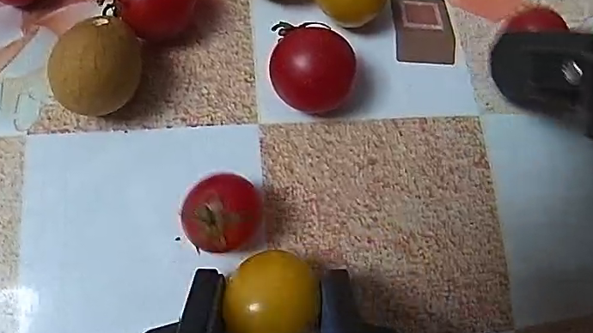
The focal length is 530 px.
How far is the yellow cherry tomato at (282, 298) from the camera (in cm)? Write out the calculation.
Real size ≈ 2.1 cm
Endpoints: (223, 298), (319, 298)
Size in pixels = 319 - 223 = 96 px
Depth = focal length * real size / size in pixels = 530 * 2.1 / 96 = 11.6 cm
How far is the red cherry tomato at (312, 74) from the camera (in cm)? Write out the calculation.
Real size ≈ 2.3 cm
Endpoints: (312, 25), (312, 113)
Size in pixels = 113 - 25 = 88 px
Depth = focal length * real size / size in pixels = 530 * 2.3 / 88 = 13.9 cm
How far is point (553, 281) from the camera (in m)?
0.135
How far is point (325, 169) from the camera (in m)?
0.143
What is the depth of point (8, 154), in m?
0.138
